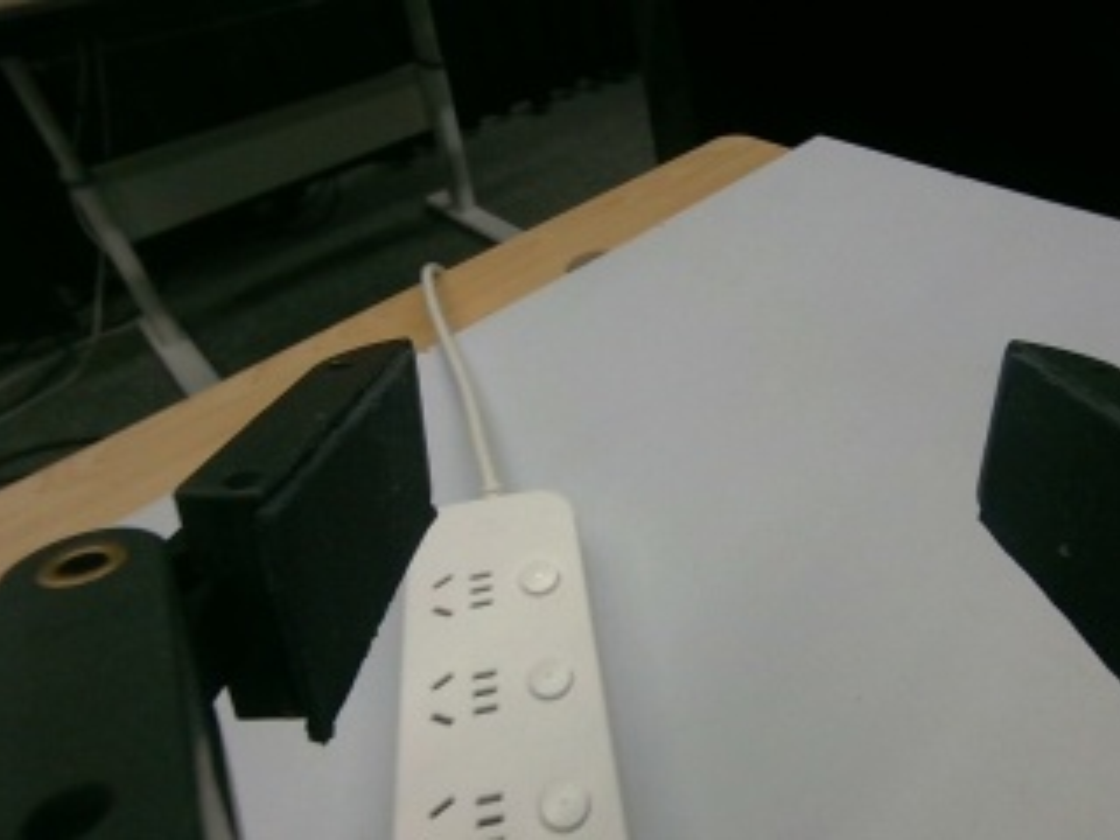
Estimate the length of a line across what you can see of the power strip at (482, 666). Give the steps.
Real size ≈ 6.8 cm
Edges: (404, 666), (596, 666)
Size in the image = 596 - 404 = 192 px
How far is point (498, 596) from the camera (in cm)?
28.5
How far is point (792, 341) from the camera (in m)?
0.441
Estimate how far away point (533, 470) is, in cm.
37.8
